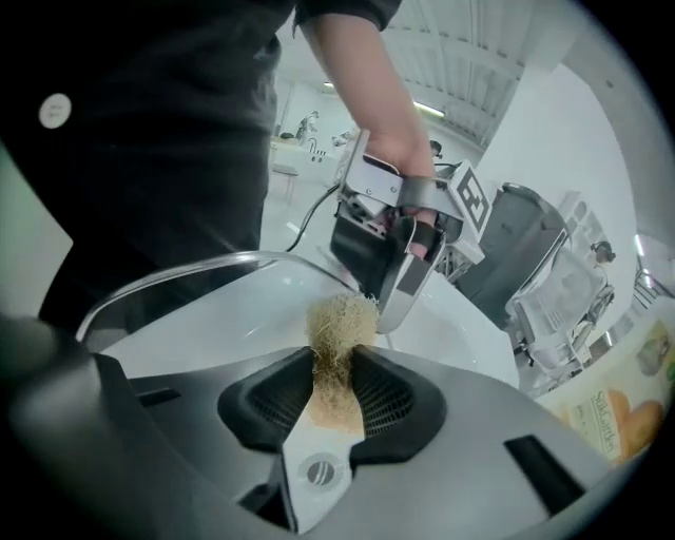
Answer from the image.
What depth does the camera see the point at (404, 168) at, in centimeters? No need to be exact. 12
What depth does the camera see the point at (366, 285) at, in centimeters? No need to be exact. 16
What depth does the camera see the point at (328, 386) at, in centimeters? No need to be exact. 10
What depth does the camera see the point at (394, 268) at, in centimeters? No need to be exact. 13
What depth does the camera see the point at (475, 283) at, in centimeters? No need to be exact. 99
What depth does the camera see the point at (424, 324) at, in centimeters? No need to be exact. 24
